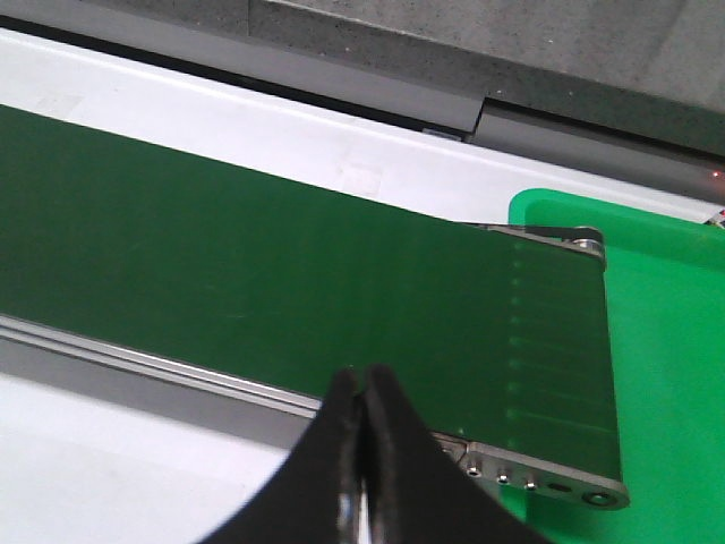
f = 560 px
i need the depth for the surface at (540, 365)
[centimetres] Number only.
30.4

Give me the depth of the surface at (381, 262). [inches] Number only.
13.2

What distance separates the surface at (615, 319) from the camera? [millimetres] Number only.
418

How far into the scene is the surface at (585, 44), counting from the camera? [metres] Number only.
0.497

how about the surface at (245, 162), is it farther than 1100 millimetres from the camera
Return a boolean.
False

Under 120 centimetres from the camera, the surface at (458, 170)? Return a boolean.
True

